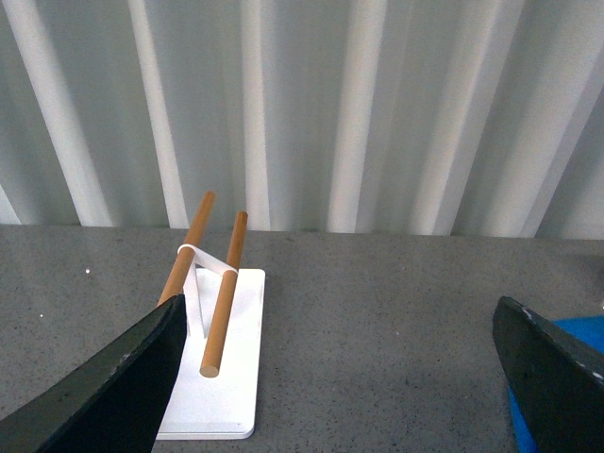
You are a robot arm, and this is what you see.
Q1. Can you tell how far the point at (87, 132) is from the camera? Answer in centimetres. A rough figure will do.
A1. 57 centimetres

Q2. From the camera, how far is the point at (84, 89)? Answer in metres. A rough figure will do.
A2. 0.55 metres

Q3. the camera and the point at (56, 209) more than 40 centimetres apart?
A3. yes

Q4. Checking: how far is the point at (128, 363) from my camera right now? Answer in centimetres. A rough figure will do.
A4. 7 centimetres

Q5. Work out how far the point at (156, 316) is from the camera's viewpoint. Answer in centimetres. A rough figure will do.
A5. 9 centimetres

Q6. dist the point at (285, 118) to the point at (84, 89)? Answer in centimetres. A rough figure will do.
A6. 30 centimetres

